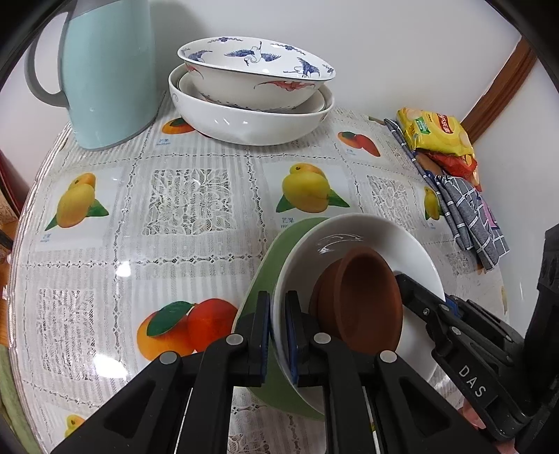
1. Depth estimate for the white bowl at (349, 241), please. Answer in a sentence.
I'd say 128 mm.
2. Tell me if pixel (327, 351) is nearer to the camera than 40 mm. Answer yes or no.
No
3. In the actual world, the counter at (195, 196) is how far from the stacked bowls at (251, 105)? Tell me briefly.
approx 101 mm
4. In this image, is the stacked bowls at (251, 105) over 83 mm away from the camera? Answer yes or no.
Yes
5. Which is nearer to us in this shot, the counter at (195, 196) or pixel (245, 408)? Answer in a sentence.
It's pixel (245, 408).
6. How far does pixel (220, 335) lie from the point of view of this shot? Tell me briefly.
Close to 141 mm.
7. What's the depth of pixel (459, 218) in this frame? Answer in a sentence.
It's roughly 263 mm from the lens.
